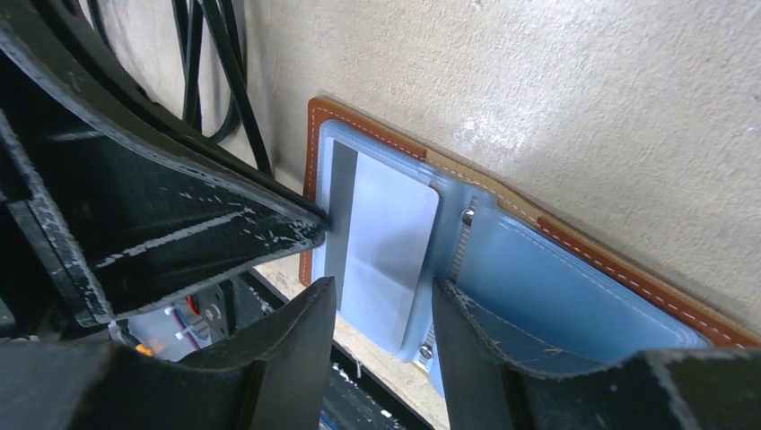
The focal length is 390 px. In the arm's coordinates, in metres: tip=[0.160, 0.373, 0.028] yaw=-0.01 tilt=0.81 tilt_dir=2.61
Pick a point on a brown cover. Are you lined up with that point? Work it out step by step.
Brown cover: at (680, 305)
Where the gripper would land if lowered vertically: (399, 278)
Gap right in the picture ~ 0.086 m
Gap up in the picture ~ 0.027 m (measured in the arm's xy plane; from this camera angle, the point appears below the landing spot)
Picture right, in the arm's axes = (cos(yaw), sin(yaw)) = (cos(-0.01), sin(-0.01)) = (1.000, -0.010)
Picture up, in the arm's axes = (-sin(yaw), cos(yaw)) = (0.010, 1.000)
Move = gap right * picture right + gap up * picture up = 0.086 * (1.000, -0.010) + 0.027 * (0.010, 1.000) = (0.086, 0.026) m
Target = tip + move = (0.160, 0.373) + (0.086, 0.026) = (0.246, 0.399) m
Distance to move = sqrt(0.086**2 + 0.026**2) = 0.090 m
Lined up (within 0.02 m)? 0.090 >= 0.02, so no
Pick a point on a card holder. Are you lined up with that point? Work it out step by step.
Card holder: at (580, 308)
Where the gripper would land if lowered vertically: (399, 278)
Gap right in the picture ~ 0.065 m
Gap up in the picture ~ 0.017 m (measured in the arm's xy plane; from this camera angle, the point appears below the landing spot)
Picture right, in the arm's axes = (cos(yaw), sin(yaw)) = (cos(-0.01), sin(-0.01)) = (1.000, -0.010)
Picture up, in the arm's axes = (-sin(yaw), cos(yaw)) = (0.010, 1.000)
Move = gap right * picture right + gap up * picture up = 0.065 * (1.000, -0.010) + 0.017 * (0.010, 1.000) = (0.065, 0.016) m
Target = tip + move = (0.160, 0.373) + (0.065, 0.016) = (0.225, 0.389) m
Distance to move = sqrt(0.065**2 + 0.016**2) = 0.067 m
Lined up (within 0.02 m)? 0.067 >= 0.02, so no
